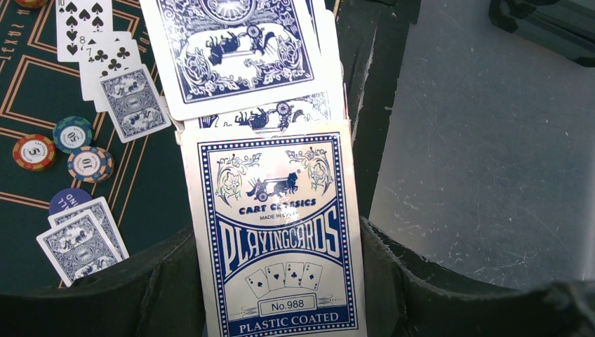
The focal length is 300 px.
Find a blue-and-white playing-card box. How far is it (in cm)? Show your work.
Position in the image: (271, 185)
Edges: (196, 239), (358, 226)
Span in pixels = √((358 − 196)² + (239 − 226)²) = 163 px
Actual span ≈ 6.1 cm
Depth = focal length × actual span / span in pixels = 300 × 6.1 / 163 = 11.2 cm
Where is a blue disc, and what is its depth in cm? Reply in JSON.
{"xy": [69, 198], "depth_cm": 35.1}
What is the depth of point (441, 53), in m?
0.464
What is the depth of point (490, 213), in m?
0.452
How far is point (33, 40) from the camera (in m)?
0.364
